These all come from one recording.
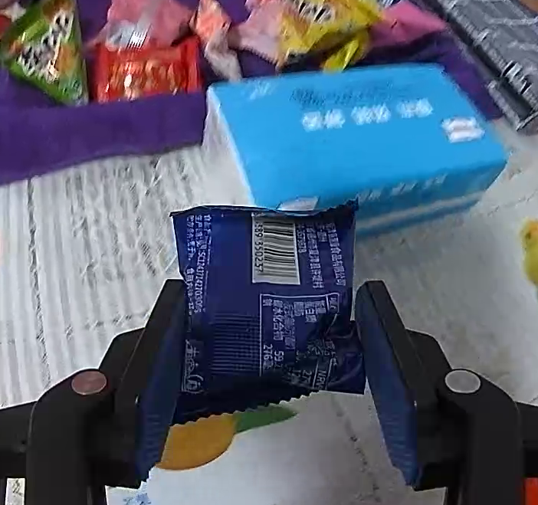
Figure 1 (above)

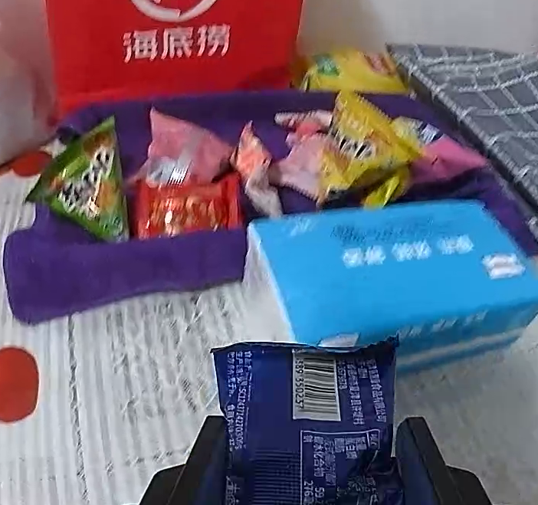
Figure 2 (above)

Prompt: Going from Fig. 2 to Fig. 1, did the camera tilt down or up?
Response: Down.

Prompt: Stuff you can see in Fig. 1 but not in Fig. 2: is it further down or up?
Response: Down.

